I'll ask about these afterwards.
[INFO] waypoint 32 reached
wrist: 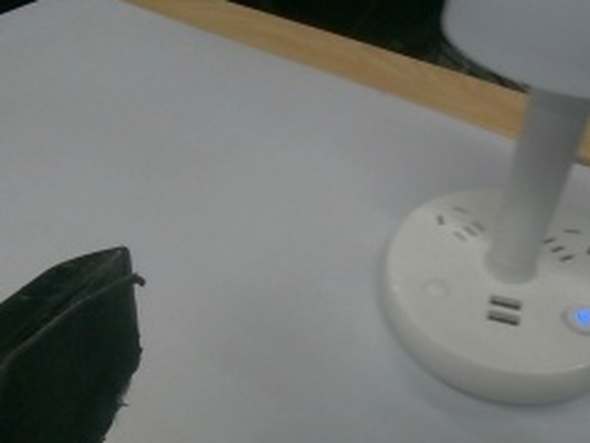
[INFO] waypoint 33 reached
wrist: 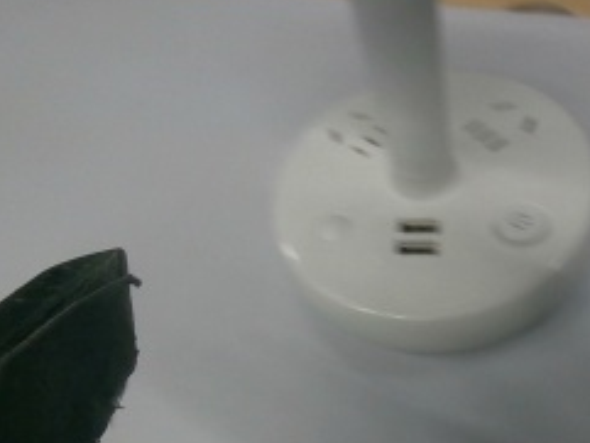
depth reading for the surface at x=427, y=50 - 141 mm
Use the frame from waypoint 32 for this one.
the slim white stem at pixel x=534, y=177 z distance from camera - 197 mm
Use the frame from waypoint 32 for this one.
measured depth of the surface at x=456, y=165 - 346 mm
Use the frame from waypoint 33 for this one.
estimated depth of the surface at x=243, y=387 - 194 mm
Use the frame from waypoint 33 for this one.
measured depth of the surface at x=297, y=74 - 296 mm
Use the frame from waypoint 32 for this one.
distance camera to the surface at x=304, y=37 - 538 mm
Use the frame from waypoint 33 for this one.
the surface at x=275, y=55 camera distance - 313 mm
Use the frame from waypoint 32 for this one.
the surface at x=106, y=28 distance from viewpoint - 528 mm
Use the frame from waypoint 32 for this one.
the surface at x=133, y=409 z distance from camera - 236 mm
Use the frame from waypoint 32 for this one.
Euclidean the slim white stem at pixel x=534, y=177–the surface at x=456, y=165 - 151 mm
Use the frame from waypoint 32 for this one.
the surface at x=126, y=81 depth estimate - 449 mm
